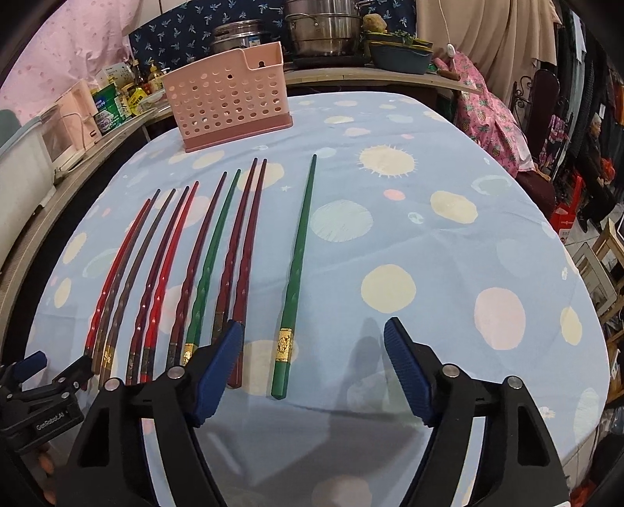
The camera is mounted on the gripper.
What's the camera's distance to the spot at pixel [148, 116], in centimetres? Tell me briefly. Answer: Close to 47.0cm.
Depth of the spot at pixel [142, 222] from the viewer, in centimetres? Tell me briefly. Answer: It's 22.6cm away.
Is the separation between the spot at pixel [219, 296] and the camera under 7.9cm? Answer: no
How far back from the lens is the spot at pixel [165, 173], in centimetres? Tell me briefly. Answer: 29.5cm.
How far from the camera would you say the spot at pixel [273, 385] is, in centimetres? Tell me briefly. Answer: The depth is 11.4cm.
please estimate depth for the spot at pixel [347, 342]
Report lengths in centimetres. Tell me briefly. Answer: The camera is 12.9cm from the spot at pixel [347, 342].
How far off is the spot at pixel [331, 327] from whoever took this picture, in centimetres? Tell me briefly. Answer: 13.6cm from the camera.
